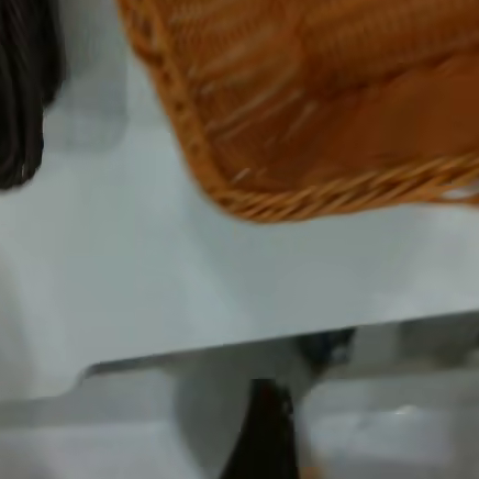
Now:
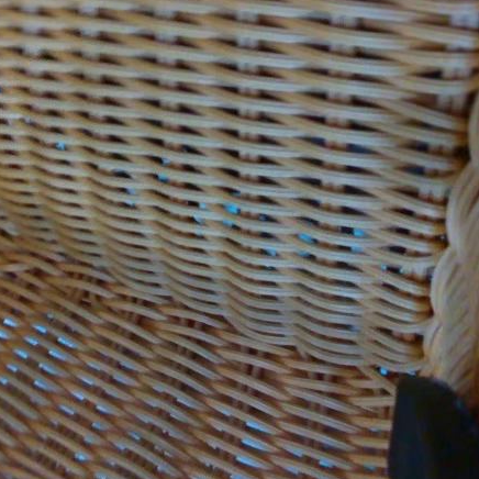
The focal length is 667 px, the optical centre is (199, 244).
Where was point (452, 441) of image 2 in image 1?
on the gripper
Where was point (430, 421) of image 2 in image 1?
on the gripper
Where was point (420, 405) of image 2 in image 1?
on the gripper
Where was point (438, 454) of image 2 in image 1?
on the gripper
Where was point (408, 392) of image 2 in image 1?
on the gripper
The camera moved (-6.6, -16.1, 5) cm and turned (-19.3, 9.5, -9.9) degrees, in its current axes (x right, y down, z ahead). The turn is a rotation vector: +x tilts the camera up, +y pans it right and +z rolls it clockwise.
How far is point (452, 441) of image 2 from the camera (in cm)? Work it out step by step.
Same point in image 1: it moves with the camera, so can't triangulate
Estimated depth ≈ 9.9 cm
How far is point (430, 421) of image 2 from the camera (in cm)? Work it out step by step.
Same point in image 1: it moves with the camera, so can't triangulate
Estimated depth ≈ 10.5 cm
